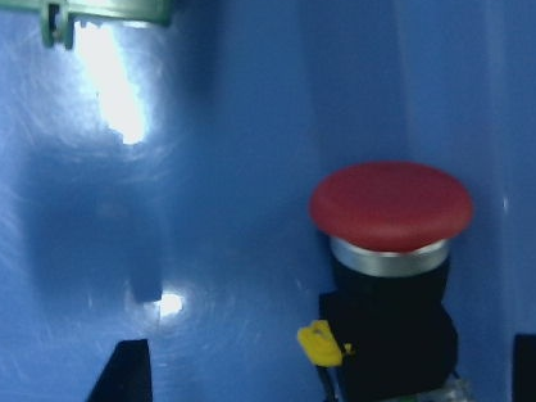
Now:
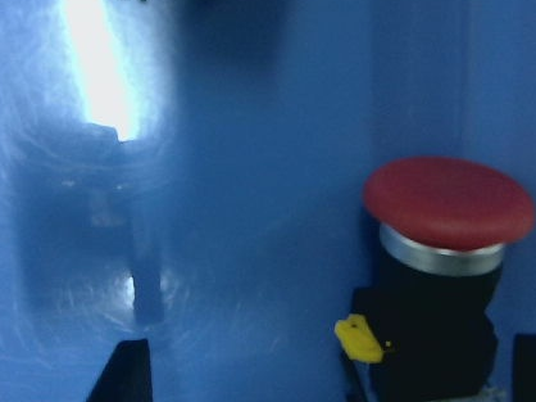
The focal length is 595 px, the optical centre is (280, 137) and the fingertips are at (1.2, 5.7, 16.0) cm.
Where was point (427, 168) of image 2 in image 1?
[371, 175]
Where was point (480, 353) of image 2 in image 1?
[441, 347]
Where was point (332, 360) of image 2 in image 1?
[307, 365]
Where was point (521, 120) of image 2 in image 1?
[453, 118]
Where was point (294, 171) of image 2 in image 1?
[246, 187]
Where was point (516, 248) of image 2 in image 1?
[462, 241]
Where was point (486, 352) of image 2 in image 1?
[447, 345]
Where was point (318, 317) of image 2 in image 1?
[288, 326]
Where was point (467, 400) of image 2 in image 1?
[432, 393]
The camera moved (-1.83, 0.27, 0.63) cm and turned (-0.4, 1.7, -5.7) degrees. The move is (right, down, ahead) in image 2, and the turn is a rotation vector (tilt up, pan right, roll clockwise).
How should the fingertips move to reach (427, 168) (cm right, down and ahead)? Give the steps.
Match in image 1: (371, 175)
Lens distortion: small
With the camera's turn undone = (371, 175) rotated by (0.4, -1.7, 5.7) degrees = (349, 179)
Shift in x = 349 − 427 = -78 px
Pixels from centre = 349 − 280 = 69 px
Depth = (focal length × move right − pixels from centre × move ahead) ÷ shift = (595 × (-1.83) − 69 × 0.63) ÷ (-78) = (-1088.85 − 43.47) ÷ (-78) = -1132.32 ÷ (-78) = 14.5 cm
Right of the camera = (x − centre x) × depth ÷ focal length = (427 − 280) × 14.5 ÷ 595 = 3.6 cm
Down from the camera = (y − centre y) × depth ÷ focal length = (168 − 137) × 14.5 ÷ 595 = 0.8 cm
From the fingertips = (right, down, depth) − fingertips = (3.6, 0.8, 14.5) − (1.2, 5.7, 16.0) = (2.4, -4.9, -1.5) cm
Between the fingers? no
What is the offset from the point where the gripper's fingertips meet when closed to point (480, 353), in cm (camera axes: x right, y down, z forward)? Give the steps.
Match in image 1: (441, 347)
Lens distortion: small
With the camera's turn undone = (441, 347) rotated by (0.4, -1.7, 5.7) degrees = (401, 355)
Shift in x = 401 − 480 = -79 px
Pixels from centre = 401 − 280 = 121 px
Depth = (focal length × move right − pixels from centre × move ahead) ÷ shift = (595 × (-1.83) − 121 × 0.63) ÷ (-79) = (-1088.85 − 76.23) ÷ (-79) = -1165.08 ÷ (-79) = 14.7 cm
Right of the camera = (x − centre x) × depth ÷ focal length = (480 − 280) × 14.7 ÷ 595 = 4.9 cm
Down from the camera = (y − centre y) × depth ÷ focal length = (353 − 137) × 14.7 ÷ 595 = 5.3 cm
From the fingertips = (right, down, depth) − fingertips = (4.9, 5.3, 14.7) − (1.2, 5.7, 16.0) = (3.7, -0.4, -1.3) cm
Between the fingers? maybe
